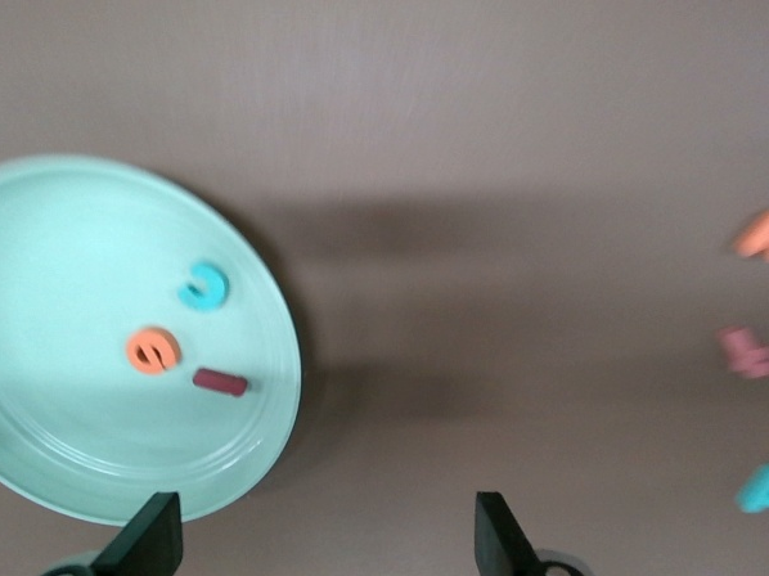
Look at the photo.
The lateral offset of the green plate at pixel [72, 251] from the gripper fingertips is 134 mm left.
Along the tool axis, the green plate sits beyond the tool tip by 90 mm.
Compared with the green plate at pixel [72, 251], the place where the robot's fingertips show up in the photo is lower.
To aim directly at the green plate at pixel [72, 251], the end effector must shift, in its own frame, up.
